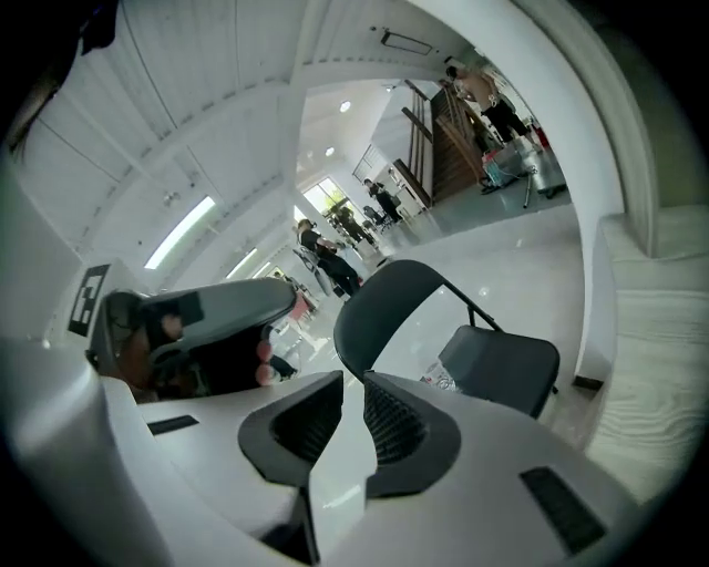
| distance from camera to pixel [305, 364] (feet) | 8.4 |
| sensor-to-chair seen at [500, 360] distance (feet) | 1.3 |
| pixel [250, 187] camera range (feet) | 8.1 |
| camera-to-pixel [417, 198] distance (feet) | 11.3 |
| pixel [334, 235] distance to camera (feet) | 11.4 |
